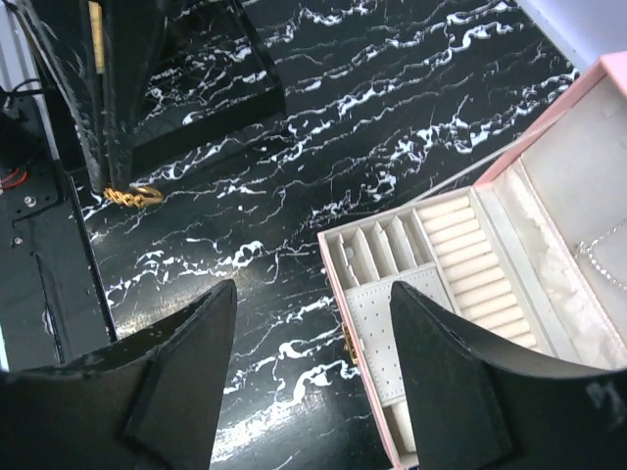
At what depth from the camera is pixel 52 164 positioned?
531 millimetres

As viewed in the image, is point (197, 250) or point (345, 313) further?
point (197, 250)

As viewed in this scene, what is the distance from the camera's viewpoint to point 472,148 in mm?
505

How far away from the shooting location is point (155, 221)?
0.500 meters

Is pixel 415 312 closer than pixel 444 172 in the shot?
Yes

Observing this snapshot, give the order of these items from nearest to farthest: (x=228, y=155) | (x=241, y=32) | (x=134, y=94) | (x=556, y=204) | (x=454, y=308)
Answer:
(x=134, y=94), (x=556, y=204), (x=454, y=308), (x=228, y=155), (x=241, y=32)

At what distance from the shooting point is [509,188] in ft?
1.222

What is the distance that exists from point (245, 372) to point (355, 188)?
10.28 inches

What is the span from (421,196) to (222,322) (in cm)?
39.8

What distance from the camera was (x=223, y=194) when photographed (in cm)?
50.7

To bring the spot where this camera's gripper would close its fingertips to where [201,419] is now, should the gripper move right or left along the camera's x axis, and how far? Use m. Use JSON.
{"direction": "left", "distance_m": 0.030}

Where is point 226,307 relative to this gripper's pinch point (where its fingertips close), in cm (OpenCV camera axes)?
(-2.9, 0.4, -1.7)

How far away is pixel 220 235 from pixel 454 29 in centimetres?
45.7

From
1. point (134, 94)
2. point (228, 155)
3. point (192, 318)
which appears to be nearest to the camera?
point (192, 318)

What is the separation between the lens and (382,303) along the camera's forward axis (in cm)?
37.2

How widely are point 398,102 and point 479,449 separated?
0.525m

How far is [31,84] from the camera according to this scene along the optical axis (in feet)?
1.899

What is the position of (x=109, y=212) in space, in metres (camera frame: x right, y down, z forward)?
(-0.278, -0.035, 0.508)

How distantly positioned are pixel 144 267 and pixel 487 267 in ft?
1.316

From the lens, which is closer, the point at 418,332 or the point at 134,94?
the point at 418,332

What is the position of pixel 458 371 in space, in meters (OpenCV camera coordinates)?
(0.029, 0.028, 0.080)

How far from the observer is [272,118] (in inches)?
21.23

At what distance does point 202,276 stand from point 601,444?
0.463 meters

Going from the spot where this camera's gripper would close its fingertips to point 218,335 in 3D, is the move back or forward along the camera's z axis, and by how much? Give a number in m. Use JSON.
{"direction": "back", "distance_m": 0.028}

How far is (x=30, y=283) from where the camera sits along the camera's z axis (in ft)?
1.571

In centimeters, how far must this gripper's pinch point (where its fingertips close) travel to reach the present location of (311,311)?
30.9

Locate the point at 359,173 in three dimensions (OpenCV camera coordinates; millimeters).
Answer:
(55, -86, 504)
